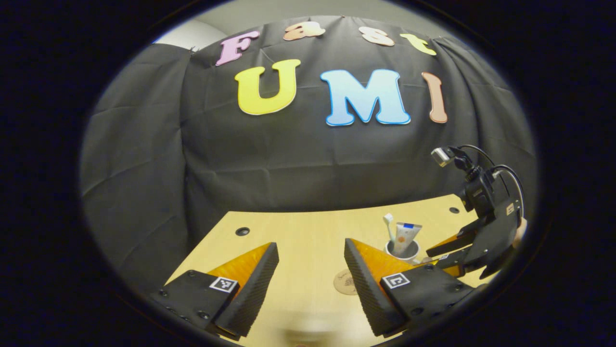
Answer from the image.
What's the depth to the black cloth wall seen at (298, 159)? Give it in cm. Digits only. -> 74.7
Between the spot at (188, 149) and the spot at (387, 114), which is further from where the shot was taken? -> spot at (188, 149)
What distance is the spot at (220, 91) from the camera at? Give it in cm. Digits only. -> 68.9
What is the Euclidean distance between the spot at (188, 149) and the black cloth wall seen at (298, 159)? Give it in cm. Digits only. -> 76.0
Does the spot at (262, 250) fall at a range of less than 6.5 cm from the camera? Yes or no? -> No
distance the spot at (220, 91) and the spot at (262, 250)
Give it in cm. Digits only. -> 99.9
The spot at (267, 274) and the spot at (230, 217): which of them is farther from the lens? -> spot at (230, 217)
